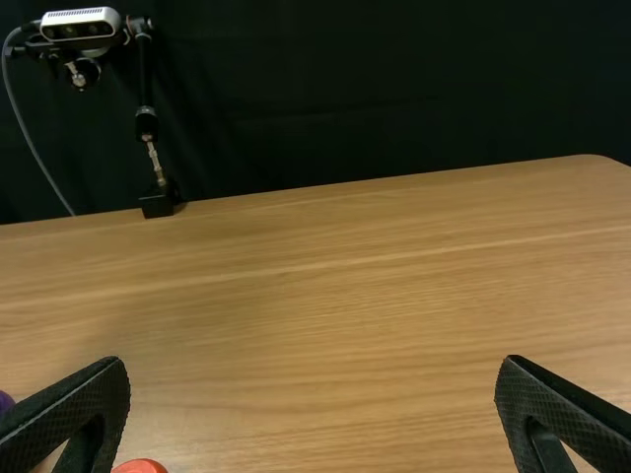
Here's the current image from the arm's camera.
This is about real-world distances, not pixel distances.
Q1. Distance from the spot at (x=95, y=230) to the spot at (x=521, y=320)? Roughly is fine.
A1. Roughly 57 cm in a straight line.

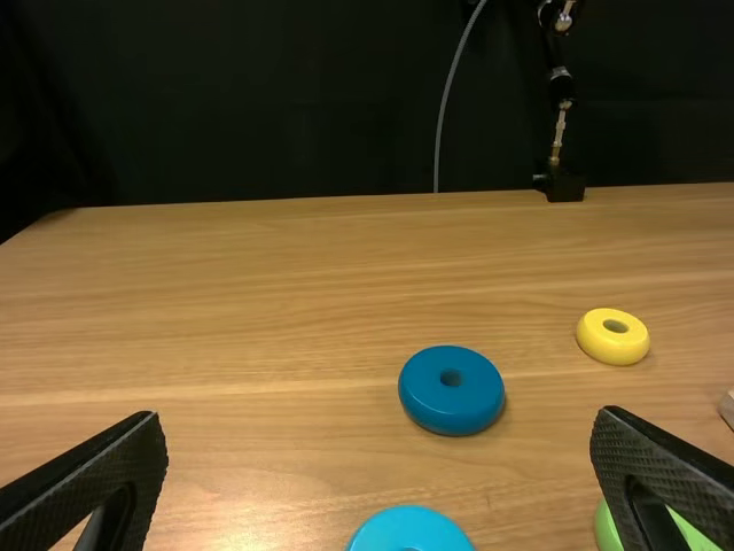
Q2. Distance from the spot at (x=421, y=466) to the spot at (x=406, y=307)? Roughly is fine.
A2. Roughly 16 cm in a straight line.

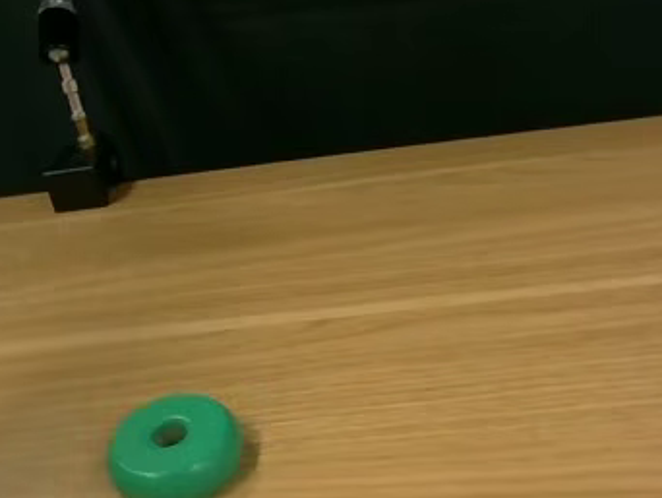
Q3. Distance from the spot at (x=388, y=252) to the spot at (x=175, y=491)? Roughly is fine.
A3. Roughly 22 cm in a straight line.

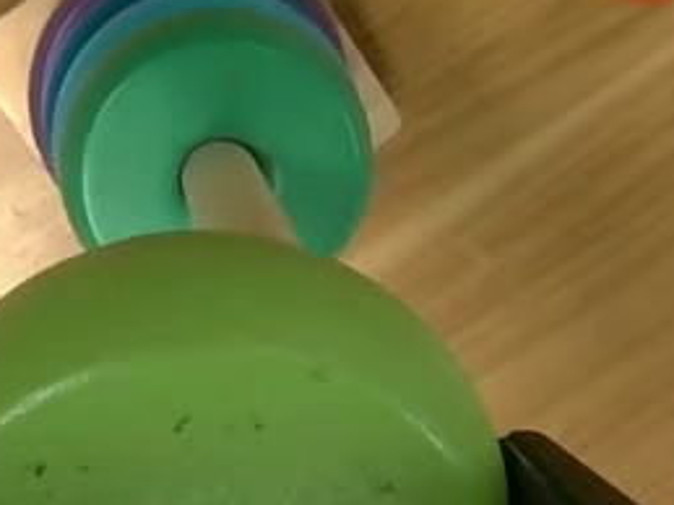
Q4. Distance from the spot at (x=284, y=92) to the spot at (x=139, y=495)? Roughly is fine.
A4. Roughly 12 cm in a straight line.

